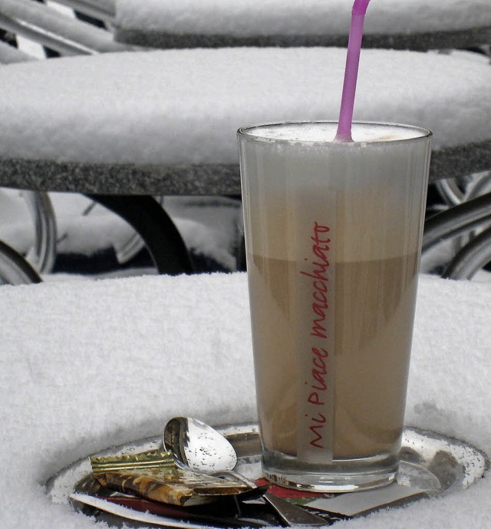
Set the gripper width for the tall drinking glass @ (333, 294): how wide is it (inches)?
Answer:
2.7 inches
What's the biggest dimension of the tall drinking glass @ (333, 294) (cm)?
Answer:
15.5 centimetres
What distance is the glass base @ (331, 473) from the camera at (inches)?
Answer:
22.4 inches
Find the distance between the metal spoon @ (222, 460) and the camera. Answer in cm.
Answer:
59.9 centimetres
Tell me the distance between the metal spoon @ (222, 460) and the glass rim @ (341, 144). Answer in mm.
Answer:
155 millimetres
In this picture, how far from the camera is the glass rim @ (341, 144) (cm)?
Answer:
54.0 centimetres
